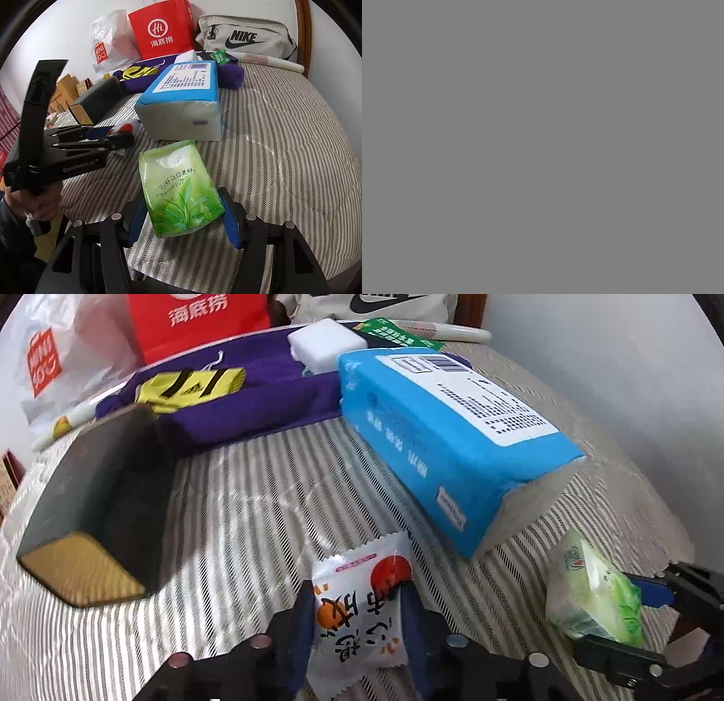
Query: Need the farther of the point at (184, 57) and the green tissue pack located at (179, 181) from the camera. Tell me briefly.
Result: the point at (184, 57)
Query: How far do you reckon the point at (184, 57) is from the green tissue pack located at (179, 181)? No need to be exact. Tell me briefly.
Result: About 12 inches, straight-line.
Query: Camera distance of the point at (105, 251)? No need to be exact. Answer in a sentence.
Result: The point at (105, 251) sits about 2 inches away.
